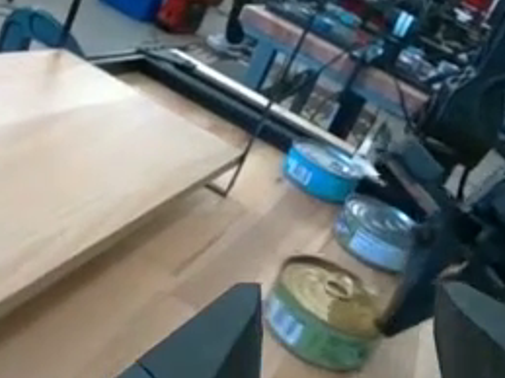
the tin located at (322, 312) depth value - 15.7 inches.
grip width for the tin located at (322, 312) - 3.0 inches.
